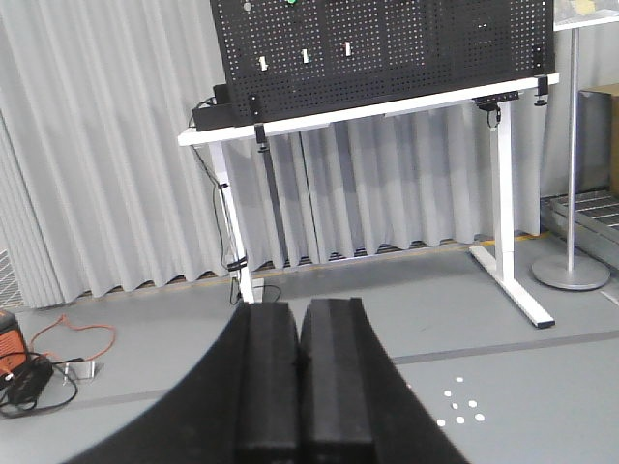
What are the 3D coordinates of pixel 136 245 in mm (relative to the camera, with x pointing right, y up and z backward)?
(-803, -167, -2380)

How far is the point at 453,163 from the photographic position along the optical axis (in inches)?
87.60

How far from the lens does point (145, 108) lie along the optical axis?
2136mm

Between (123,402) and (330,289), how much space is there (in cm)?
94.4

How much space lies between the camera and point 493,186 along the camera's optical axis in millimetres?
1834

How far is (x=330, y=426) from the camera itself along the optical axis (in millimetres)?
76

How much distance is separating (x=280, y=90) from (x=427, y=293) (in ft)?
3.500

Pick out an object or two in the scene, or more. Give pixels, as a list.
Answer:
- orange cord [113, 333]

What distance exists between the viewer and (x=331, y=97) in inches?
57.28

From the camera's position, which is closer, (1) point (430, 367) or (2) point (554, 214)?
(1) point (430, 367)

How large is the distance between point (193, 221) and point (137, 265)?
378mm

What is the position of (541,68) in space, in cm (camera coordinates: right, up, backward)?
(73.2, 43.3, -144.4)

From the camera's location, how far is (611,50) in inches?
87.02

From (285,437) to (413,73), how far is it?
58.28 inches

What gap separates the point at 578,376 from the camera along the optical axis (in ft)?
4.577

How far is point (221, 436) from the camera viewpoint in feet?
0.226

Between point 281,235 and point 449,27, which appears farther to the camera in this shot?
point 281,235

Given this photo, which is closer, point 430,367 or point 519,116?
point 430,367
